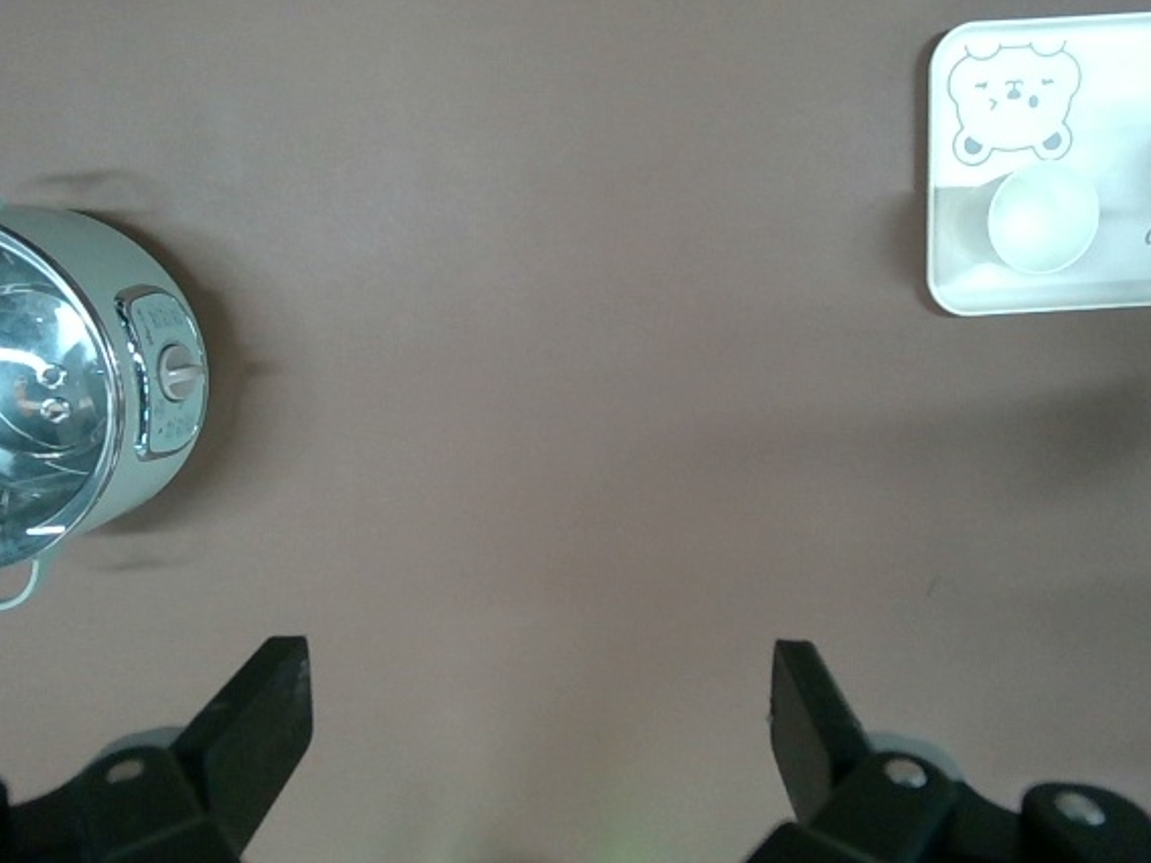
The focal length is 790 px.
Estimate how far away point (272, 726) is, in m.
0.135
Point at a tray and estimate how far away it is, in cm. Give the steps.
Pixel: (1081, 132)
Edge pixels: (1080, 17), (1080, 308)
Apparent size = 308 - 17 = 291 px
True size ~ 22.3 cm
Depth = focal length * true size / apparent size = 790 * 22.3 / 291 = 60.5 cm
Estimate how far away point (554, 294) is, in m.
0.627
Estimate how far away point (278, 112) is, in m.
0.602
